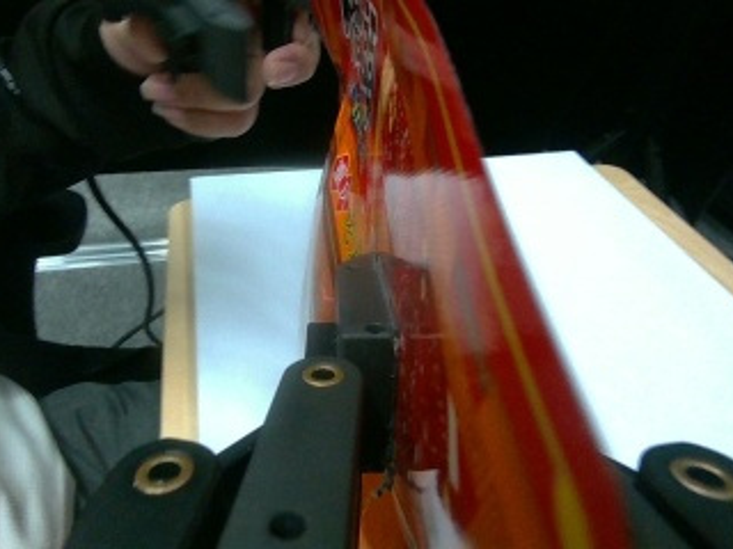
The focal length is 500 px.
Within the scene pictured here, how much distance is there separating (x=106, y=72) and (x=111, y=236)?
49.75 inches

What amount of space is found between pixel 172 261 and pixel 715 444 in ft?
1.586

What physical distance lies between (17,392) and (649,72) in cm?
163.7

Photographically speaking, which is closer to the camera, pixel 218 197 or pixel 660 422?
pixel 660 422

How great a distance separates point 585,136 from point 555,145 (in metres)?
0.101

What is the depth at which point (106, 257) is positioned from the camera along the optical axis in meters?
1.328

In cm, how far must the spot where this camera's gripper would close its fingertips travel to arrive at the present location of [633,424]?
35.3

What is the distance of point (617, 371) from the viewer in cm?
42.1

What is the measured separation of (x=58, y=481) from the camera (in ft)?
1.159

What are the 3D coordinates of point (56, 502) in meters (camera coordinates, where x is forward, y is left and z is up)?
(0.342, 0.224, -0.165)

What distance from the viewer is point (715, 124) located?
1.436m

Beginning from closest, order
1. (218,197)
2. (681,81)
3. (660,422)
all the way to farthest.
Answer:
(660,422)
(218,197)
(681,81)

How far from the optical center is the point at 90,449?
38.0cm

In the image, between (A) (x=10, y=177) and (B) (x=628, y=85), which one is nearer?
(A) (x=10, y=177)

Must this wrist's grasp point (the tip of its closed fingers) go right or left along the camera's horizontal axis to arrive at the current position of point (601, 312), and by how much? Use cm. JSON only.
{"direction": "right", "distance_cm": 21.3}

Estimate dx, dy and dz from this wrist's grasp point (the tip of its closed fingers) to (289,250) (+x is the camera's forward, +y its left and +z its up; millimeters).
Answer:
(381, 77, 31)

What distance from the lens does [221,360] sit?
39.0 cm

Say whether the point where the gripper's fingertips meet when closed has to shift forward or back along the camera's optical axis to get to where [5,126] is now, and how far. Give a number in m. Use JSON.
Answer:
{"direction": "forward", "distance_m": 0.208}

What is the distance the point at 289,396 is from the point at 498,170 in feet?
2.019

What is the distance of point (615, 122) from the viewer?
1.541m

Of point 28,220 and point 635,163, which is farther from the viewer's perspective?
point 635,163

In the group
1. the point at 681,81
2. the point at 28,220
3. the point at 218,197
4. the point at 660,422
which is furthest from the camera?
the point at 681,81

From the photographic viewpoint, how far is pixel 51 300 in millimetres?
1203

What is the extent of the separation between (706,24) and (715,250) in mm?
1076

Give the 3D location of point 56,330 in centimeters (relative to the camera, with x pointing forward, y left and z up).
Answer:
(114.5, 75.0, -13.6)

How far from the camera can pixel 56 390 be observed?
0.425m

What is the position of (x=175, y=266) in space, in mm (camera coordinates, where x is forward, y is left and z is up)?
(489, 193, 8)
